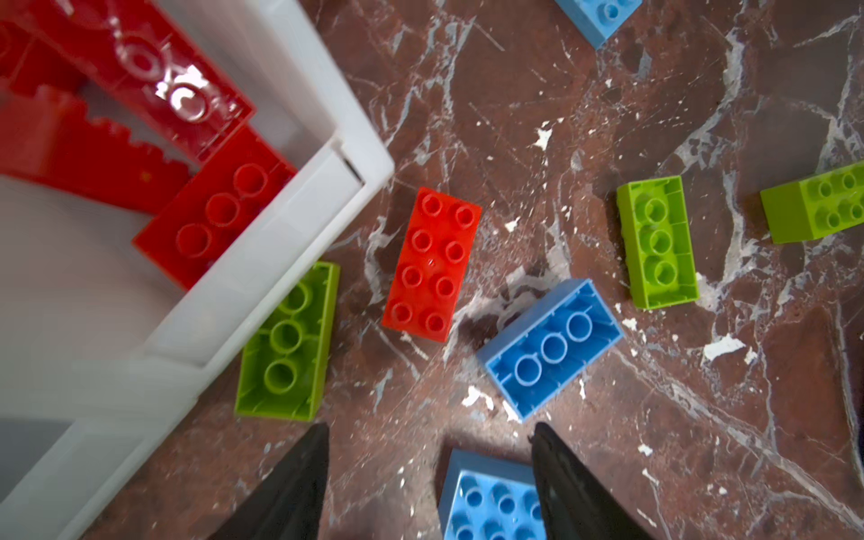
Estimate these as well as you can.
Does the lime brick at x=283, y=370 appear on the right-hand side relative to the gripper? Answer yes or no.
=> no
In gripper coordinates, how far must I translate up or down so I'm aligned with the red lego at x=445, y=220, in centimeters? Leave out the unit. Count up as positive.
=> 4.3
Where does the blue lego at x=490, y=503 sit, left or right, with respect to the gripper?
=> right
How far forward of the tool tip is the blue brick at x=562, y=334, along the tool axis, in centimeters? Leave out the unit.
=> 5.7
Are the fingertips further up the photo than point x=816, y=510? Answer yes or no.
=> yes
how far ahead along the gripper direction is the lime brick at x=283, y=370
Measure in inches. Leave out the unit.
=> 1.7
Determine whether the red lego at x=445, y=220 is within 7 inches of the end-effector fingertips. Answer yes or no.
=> yes
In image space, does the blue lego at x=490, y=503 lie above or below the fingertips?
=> below
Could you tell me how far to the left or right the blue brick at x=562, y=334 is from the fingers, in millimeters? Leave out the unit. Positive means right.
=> 66
